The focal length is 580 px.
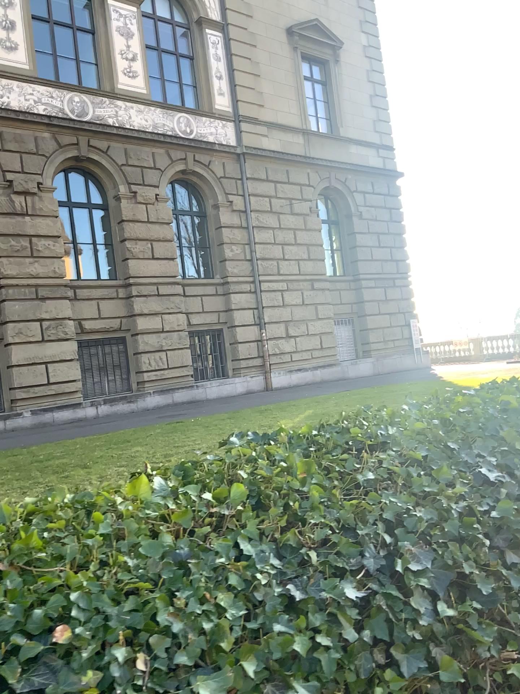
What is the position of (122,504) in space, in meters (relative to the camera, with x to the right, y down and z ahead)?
(-0.33, 0.40, 1.39)

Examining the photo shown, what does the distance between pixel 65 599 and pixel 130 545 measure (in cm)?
19

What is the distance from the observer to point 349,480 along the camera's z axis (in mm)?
1609

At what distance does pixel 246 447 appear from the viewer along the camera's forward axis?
6.00ft

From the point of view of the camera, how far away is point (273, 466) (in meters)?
1.64

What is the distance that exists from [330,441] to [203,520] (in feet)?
1.96

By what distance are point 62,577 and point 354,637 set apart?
0.58 meters

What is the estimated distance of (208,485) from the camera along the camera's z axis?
151 centimetres

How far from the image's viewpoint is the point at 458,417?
2.15 m

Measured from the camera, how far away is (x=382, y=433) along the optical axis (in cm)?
194

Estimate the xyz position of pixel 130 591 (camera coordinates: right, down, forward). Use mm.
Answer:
(-242, 473, 1084)

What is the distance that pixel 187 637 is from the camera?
1021 mm

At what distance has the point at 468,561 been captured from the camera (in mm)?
1416

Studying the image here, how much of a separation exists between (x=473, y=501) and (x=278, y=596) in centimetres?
69

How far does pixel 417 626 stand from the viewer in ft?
3.91

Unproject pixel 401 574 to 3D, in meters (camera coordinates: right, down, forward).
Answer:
(0.33, 0.54, 1.32)

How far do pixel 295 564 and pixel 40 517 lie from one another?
58 centimetres
